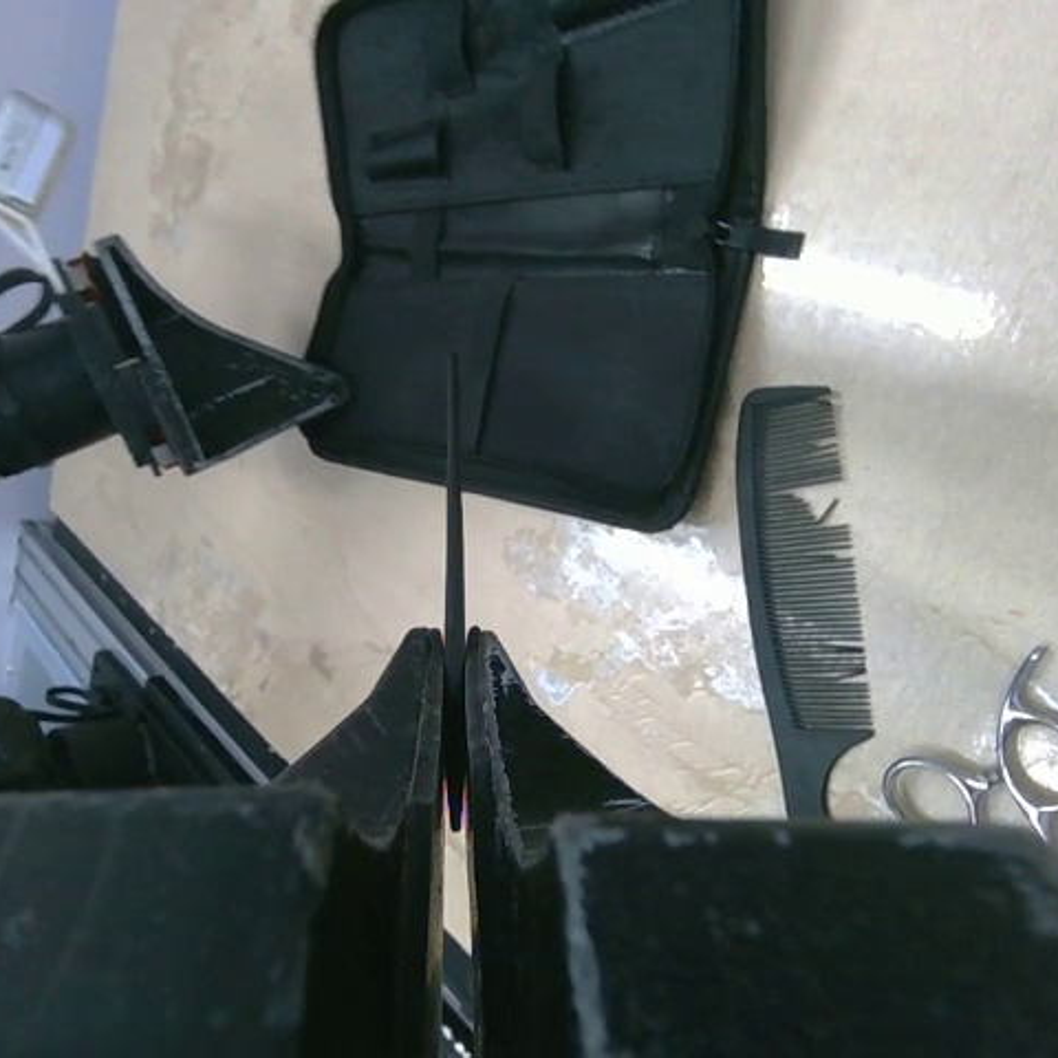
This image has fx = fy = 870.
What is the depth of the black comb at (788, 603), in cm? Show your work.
Physical size ≈ 3.5 cm
Edges: (750, 608), (857, 595)
Size in pixels = √((857 − 750)² + (608 − 595)²) = 108 px
Distance = focal length × physical size / size in pixels = 870 × 3.5 / 108 = 28.2 cm
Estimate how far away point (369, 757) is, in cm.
8.8
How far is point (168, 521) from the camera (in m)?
0.59
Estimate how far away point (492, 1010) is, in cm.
6.9
